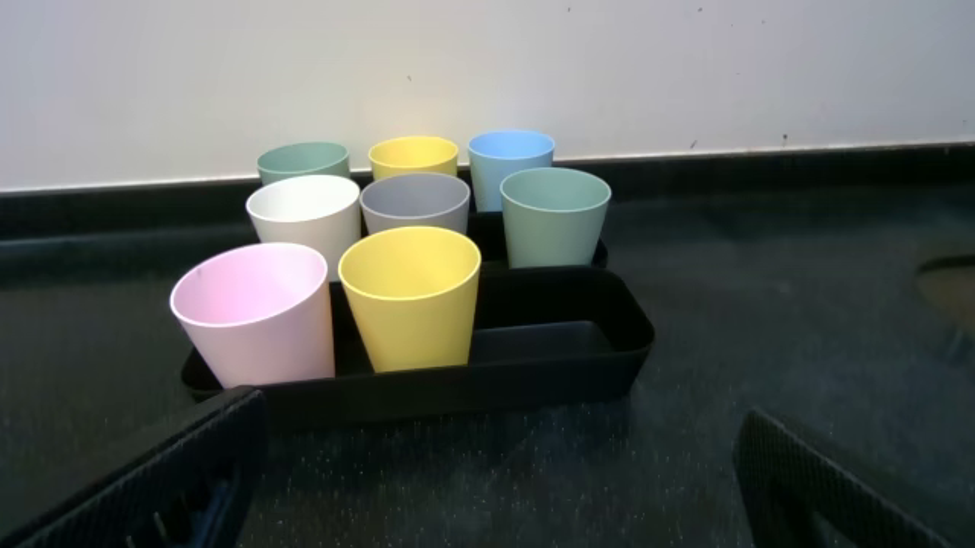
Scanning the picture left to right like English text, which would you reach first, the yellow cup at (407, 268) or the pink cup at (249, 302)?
The pink cup.
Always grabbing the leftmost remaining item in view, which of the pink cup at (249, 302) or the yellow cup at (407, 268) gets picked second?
The yellow cup.
